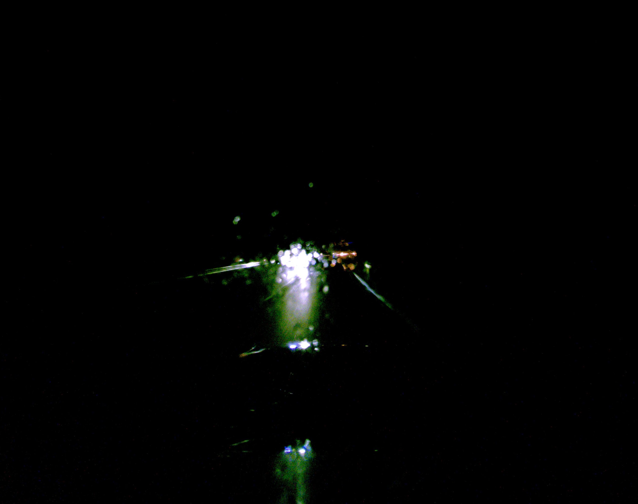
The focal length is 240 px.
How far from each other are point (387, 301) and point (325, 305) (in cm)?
192

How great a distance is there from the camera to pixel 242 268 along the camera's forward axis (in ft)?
55.9

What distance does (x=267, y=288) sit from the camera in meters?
10.3

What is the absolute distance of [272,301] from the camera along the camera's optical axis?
298 inches

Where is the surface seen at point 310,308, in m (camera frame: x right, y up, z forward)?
(-0.36, -1.61, 6.69)

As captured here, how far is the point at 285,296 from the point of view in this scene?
8299 mm

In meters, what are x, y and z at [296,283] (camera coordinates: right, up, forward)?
(-1.37, -1.63, 12.04)

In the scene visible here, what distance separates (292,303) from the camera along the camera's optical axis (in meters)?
7.21

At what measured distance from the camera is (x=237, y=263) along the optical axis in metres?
17.0

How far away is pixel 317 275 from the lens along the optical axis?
16022 mm

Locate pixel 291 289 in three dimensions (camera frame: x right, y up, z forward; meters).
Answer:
(-1.35, -1.59, 9.97)

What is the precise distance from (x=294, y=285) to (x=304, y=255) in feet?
51.0

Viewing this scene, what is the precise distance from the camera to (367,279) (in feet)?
39.3

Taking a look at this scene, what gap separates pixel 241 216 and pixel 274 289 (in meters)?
8.86

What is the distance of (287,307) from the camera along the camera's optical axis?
6.74m

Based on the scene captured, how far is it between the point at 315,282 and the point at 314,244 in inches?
2342
